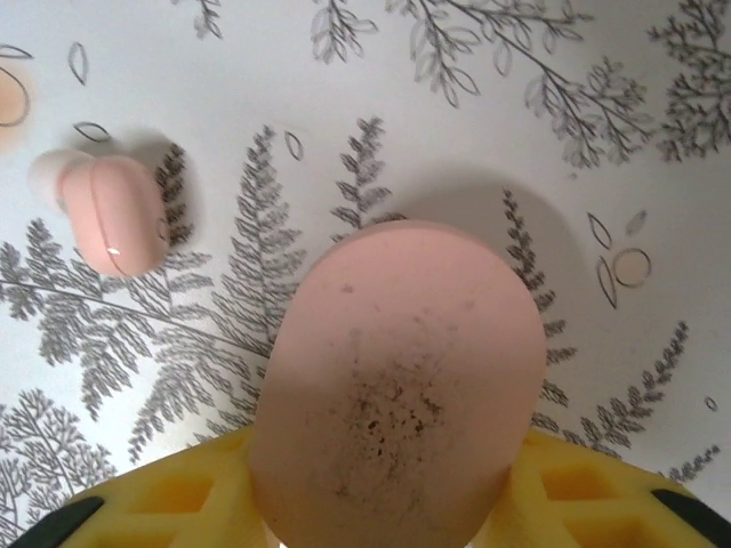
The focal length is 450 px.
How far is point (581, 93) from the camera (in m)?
0.08
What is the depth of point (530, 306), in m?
0.07
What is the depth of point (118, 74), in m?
0.08
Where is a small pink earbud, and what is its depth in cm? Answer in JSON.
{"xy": [110, 199], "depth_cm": 7.4}
